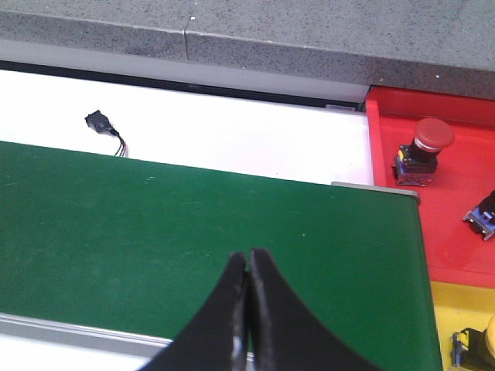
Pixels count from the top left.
Q1. Measuring distance in pixels from the image's bottom edge, which of the yellow button seen at [483, 348] or the upright red button seen at [421, 151] is farther? Format: JSON
A1. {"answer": "the upright red button"}

Q2. Sweeping sideways from the photo's centre, which direction gets you to the edge without ever passing the yellow button seen at [483, 348], left or right? Format: JSON
A2. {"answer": "left"}

Q3. To slip past the yellow button seen at [483, 348] without contact, should the gripper travel along the left or right part of the frame? Format: JSON
A3. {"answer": "left"}

Q4. If this photo were printed on thin paper, held up to a light and viewed from the back, on which side would the yellow tray seen at [460, 309] be: right or left? Format: JSON
A4. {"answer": "left"}

